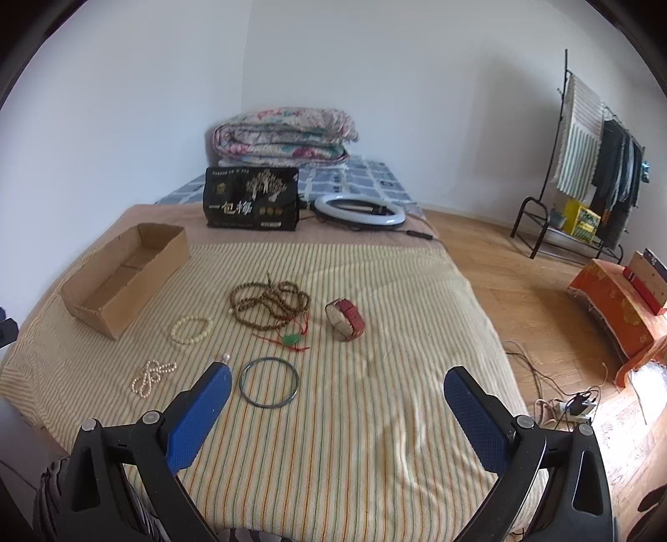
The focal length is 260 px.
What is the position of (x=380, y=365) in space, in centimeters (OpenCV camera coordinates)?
(5.8, 9.6, 31.4)

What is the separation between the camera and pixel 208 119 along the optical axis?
39.86 inches

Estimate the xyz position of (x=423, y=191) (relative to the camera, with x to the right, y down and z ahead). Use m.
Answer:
(0.660, -0.731, 1.732)

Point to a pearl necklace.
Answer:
(152, 377)

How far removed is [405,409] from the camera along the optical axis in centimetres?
26.4

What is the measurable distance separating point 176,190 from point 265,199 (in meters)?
0.67

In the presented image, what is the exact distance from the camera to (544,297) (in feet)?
3.48

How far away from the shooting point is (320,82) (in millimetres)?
1266

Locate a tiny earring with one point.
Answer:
(225, 357)

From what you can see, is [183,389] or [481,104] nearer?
[183,389]

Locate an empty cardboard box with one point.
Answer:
(124, 274)

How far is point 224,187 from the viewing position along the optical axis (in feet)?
1.76

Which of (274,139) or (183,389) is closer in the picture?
(183,389)

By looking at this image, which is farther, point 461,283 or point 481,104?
point 481,104

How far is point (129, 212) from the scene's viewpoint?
620 millimetres

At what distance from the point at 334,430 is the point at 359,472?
5.4 centimetres

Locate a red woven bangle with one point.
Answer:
[345, 319]

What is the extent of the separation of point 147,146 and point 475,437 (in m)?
1.10

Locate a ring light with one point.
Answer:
(359, 211)

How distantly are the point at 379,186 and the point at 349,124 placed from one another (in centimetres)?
38.1

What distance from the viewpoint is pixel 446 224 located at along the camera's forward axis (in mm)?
1619

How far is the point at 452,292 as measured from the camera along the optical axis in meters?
0.44

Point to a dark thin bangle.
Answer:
(270,383)
